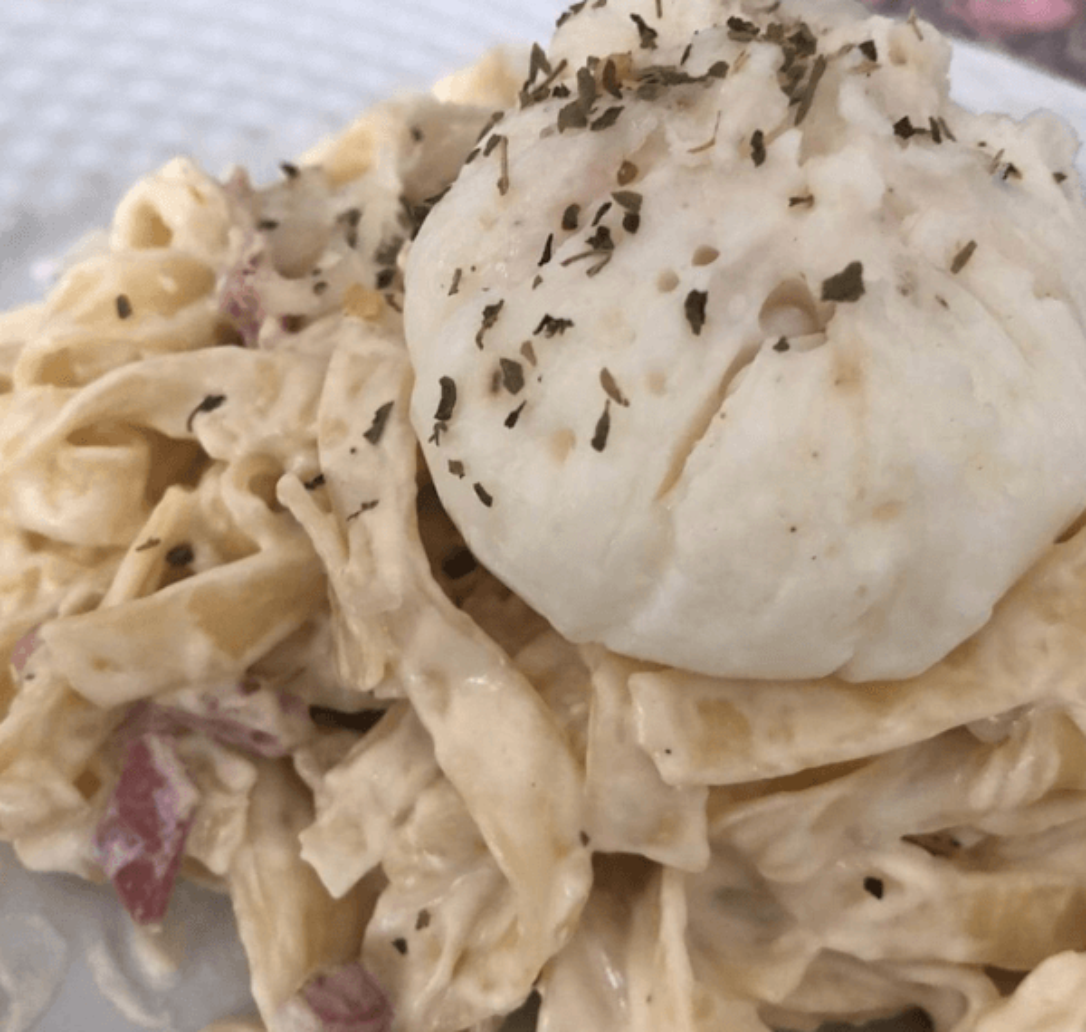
### Does the camera see the point at (679, 484) at a greater distance than the diced ham bit located at (147, 828)? True or false?
false

### Of the point at (571, 547) and the point at (297, 661), which has the smaller depth?
point at (571, 547)

### Quick one: depth of the point at (158, 701)? (in centimetres) Number only.
18.5

### In the actual world, the point at (571, 547) is how far from the diced ham bit located at (147, 828)? (in centimetres) Number only.
5.4

### Please compute the straight-line distance between the point at (297, 661) and the point at (679, 484). (in centimetres) Number only.
5.0

